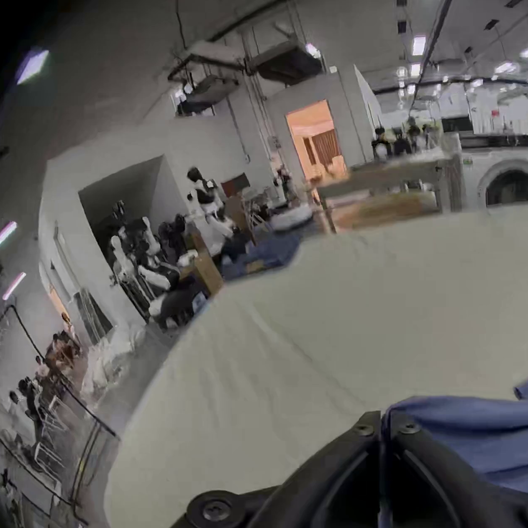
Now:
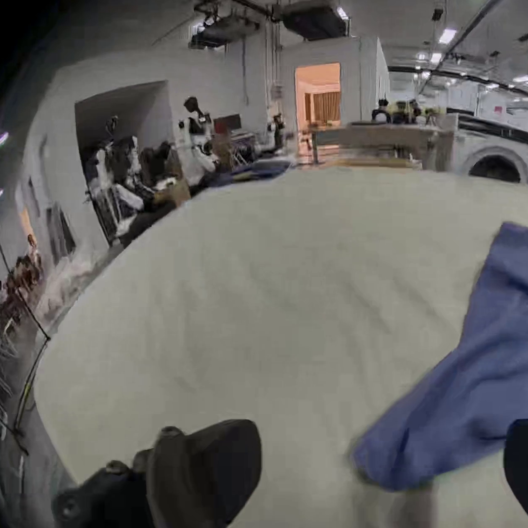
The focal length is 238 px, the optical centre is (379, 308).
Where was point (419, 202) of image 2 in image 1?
[444, 297]
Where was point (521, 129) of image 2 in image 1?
[526, 131]
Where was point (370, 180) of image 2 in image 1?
[386, 261]
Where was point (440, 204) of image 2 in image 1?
[467, 293]
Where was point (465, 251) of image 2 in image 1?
[498, 381]
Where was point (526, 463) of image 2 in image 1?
on the gripper
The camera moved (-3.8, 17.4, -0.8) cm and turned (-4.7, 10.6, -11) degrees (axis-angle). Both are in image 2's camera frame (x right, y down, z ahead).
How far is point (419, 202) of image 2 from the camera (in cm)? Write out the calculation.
Same point in image 1: (444, 297)
Lens distortion: too large to triangulate
Depth ~ 44.9 cm
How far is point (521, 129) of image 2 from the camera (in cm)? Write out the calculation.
Same point in image 1: (526, 131)
Lens distortion: too large to triangulate
Depth ~ 91.0 cm
